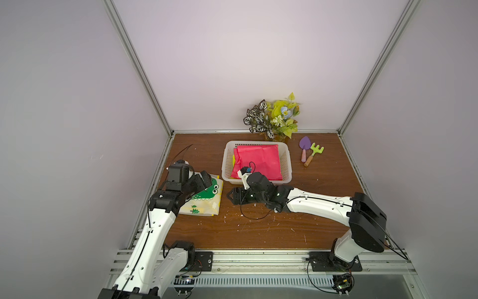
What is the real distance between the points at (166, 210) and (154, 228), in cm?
5.1
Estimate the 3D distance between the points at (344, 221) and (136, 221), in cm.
94.5
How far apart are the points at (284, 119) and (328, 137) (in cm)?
44.6
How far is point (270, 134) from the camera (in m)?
0.902
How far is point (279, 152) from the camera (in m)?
1.026
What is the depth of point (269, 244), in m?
0.798
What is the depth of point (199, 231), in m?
0.841
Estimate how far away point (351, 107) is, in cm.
110.7
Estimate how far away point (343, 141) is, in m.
1.247
